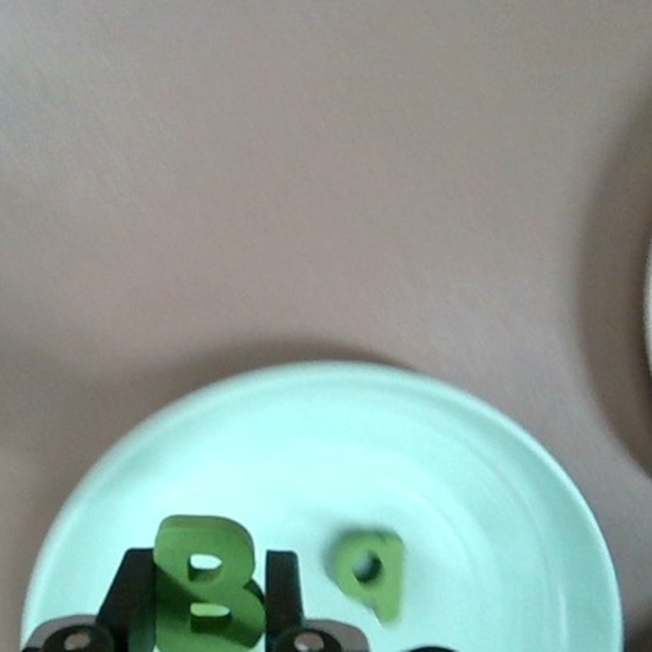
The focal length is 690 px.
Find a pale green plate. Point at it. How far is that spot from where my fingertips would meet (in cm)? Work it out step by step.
Where the fingertips would meet: pixel (209, 610), depth ≈ 16.4 cm
Pale green plate: pixel (308, 451), depth ≈ 23.4 cm
Forward = object depth − fingertip depth = 23.4 − 16.4 = 7.0 cm
Right of the fingertips ≈ 2.9 cm
Down from the fingertips ≈ -2.8 cm
Total distance = √(forward² + right² + down²) = √(7.0² + 2.9² + (-2.8)²) = 8.1 cm
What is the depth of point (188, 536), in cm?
14.4
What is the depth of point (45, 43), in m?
0.218
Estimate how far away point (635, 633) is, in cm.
25.8
